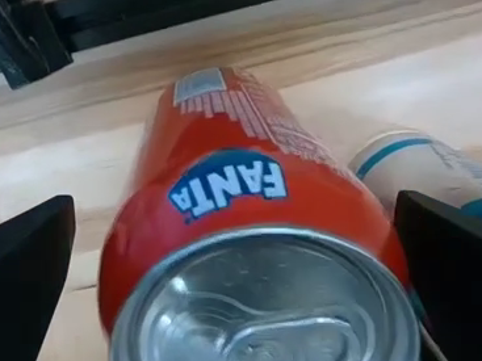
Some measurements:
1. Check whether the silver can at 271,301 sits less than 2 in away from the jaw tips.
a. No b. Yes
b
